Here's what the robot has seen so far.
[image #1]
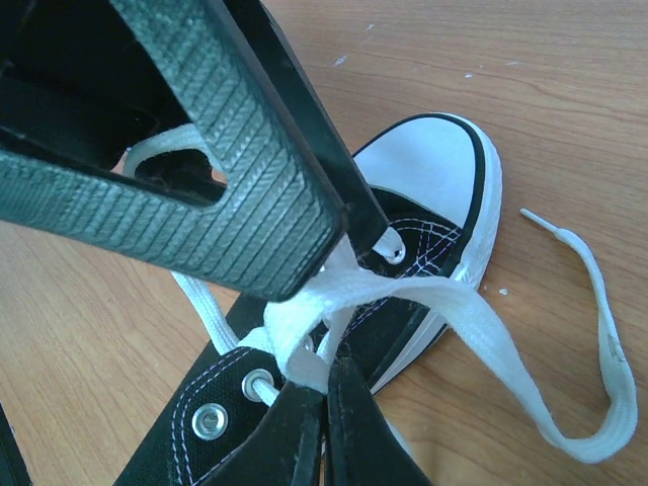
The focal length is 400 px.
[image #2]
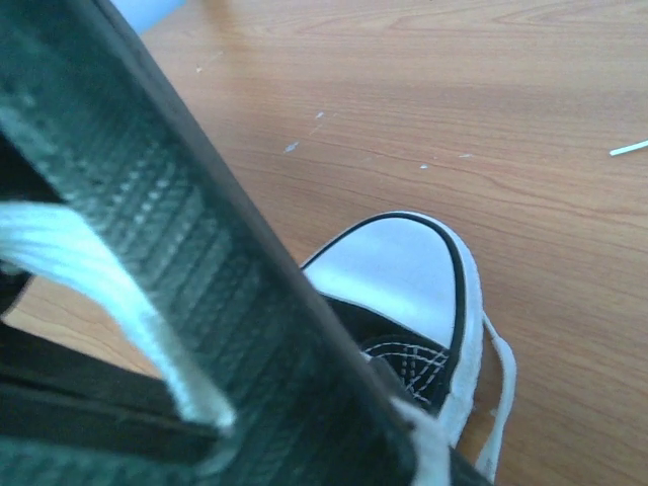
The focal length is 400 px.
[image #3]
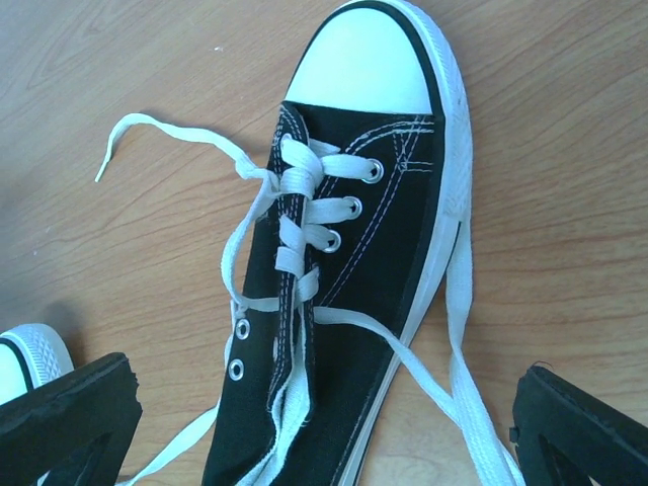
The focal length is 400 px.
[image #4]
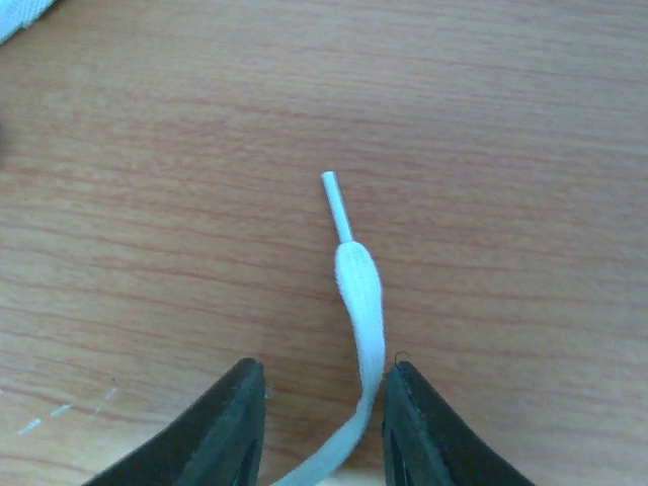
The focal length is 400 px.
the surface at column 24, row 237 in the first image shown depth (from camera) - 0.335 m
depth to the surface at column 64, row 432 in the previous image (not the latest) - 0.068 m
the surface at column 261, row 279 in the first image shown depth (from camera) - 0.052 m
